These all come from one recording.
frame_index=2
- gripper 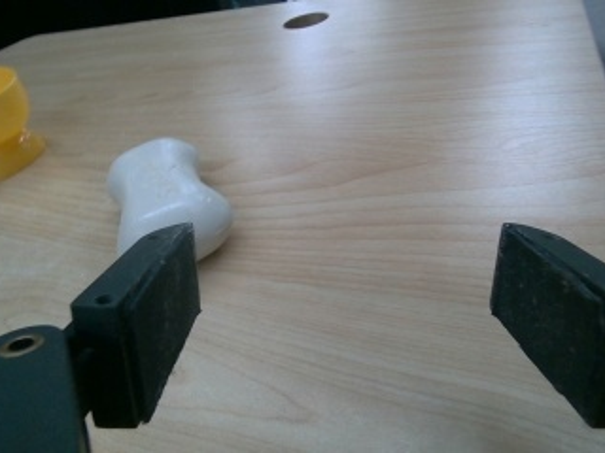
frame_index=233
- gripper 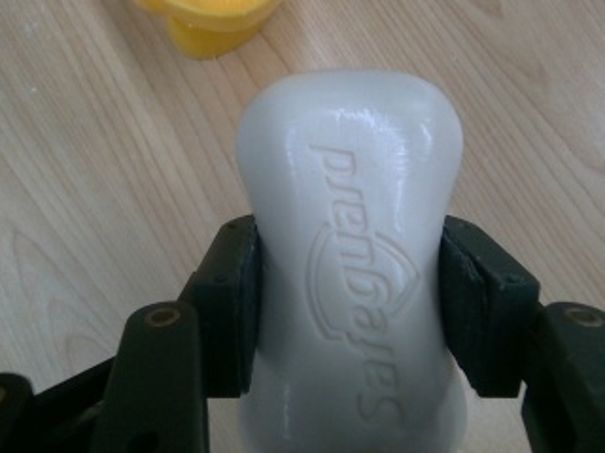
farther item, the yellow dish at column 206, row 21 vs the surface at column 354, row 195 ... the yellow dish at column 206, row 21
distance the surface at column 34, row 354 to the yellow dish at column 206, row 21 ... 137 millimetres
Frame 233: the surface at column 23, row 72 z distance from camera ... 171 millimetres
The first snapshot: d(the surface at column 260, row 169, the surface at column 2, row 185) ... 202 millimetres
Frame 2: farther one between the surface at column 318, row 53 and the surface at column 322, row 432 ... the surface at column 318, row 53
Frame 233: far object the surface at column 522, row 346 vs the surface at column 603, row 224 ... the surface at column 603, row 224
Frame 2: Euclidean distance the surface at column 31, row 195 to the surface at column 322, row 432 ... 257 millimetres
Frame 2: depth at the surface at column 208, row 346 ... 153 millimetres
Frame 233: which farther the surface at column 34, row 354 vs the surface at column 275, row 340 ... the surface at column 34, row 354
